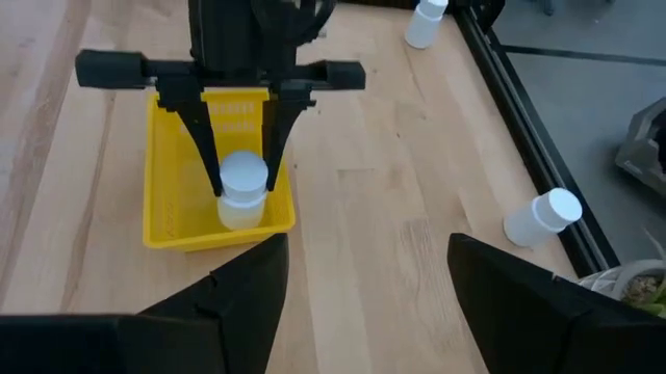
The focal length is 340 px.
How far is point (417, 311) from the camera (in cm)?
31.8
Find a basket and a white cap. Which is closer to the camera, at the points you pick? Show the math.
Basket: pixel (183, 228), depth ≈ 31.1 cm
White cap: pixel (244, 169), depth ≈ 24.9 cm
Depths: 24.9 < 31.1
Answer: white cap
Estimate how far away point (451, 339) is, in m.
0.31
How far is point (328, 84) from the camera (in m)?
0.24
